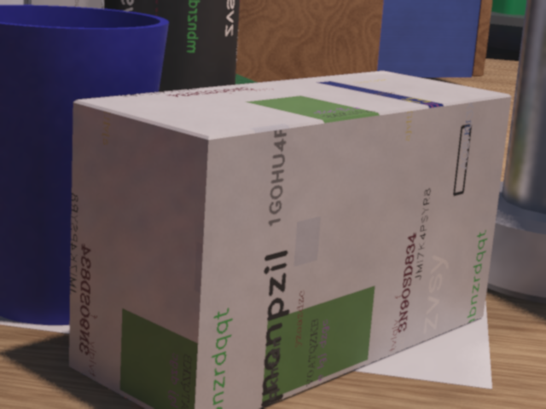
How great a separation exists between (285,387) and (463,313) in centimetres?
10.2

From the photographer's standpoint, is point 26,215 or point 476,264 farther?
point 476,264

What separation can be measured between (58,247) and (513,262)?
0.19m

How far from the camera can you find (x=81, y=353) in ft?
1.13

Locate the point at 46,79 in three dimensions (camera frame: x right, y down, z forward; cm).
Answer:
(-7.6, -4.2, 35.2)

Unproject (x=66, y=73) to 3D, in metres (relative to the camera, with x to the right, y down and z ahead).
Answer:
(-0.069, -0.044, 0.352)

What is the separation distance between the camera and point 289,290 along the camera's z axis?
1.076 feet

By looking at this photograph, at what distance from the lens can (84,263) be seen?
336 millimetres

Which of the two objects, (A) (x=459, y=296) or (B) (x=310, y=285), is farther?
(A) (x=459, y=296)

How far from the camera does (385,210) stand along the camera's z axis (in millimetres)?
356

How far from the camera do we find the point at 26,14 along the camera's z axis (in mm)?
411

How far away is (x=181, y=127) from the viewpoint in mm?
297

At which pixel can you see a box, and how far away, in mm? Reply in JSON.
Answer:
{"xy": [276, 232], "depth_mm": 317}

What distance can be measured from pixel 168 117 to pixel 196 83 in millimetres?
314

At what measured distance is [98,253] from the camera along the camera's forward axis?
12.99 inches

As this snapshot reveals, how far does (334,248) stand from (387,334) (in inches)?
2.02

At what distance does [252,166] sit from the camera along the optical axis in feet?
0.99

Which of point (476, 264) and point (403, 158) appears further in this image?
point (476, 264)
